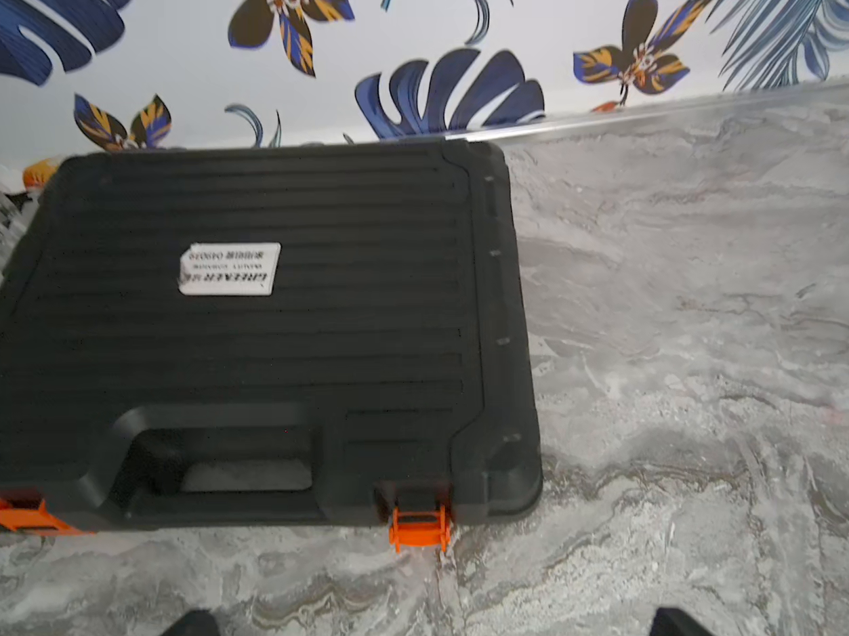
Prompt: For the part of the large black tool case located at 249,346 to be deleted by the crop, which half of the frame should be trimmed off, right or left?
Response: Left.

Prompt: Swinging the camera to the left, is the large black tool case located at 249,346 lost from view later or earlier than the middle of the current shot?
Response: Later.

